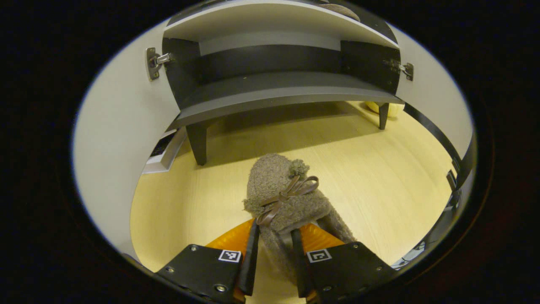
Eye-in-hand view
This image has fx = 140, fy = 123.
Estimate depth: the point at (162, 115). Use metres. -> About 0.118 metres from the camera.
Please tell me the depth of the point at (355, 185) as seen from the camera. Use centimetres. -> I'd say 19.1 centimetres.
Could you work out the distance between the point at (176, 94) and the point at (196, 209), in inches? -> Straight line: 8.8 inches.
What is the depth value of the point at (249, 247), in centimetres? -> The point at (249, 247) sits about 7.6 centimetres away.
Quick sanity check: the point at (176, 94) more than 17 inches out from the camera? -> no
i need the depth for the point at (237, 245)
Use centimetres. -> Its depth is about 7.7 centimetres.
